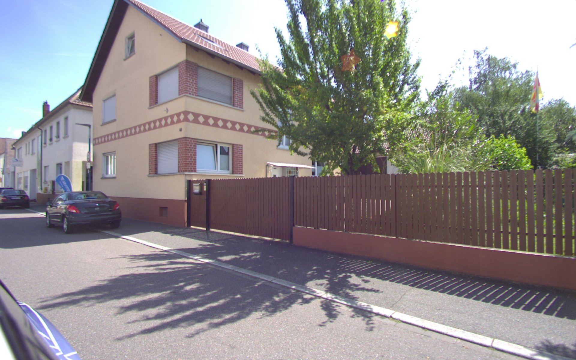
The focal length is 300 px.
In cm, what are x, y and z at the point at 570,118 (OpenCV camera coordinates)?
(2157, -444, 2250)

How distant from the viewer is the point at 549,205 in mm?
4282

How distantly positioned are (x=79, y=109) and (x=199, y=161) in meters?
14.4

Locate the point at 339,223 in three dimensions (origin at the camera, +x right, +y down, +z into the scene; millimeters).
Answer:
(1239, 943, 6609)

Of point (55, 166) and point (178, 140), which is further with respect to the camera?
point (55, 166)

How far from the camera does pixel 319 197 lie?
6.91 metres

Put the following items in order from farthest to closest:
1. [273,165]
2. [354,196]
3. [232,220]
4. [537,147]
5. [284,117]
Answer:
[537,147]
[273,165]
[232,220]
[284,117]
[354,196]

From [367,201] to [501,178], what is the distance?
2313 mm

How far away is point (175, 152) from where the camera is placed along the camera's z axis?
1158cm

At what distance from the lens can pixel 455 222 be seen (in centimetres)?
501

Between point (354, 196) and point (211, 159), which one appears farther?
point (211, 159)

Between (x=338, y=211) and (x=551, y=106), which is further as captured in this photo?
(x=551, y=106)

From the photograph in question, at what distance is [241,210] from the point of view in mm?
8773

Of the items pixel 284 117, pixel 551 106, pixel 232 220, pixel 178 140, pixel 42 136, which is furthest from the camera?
pixel 42 136

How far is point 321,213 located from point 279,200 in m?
1.42

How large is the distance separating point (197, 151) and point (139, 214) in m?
4.10

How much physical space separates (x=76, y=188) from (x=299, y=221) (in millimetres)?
19428

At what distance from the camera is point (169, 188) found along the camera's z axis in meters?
11.5

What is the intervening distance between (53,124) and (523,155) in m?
32.1

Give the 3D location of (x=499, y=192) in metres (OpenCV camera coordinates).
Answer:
(3.38, 0.21, 4.67)

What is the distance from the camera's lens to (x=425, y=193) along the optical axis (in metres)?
5.33

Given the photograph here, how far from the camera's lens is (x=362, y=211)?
6.18m

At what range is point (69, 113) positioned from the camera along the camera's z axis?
20.9 metres
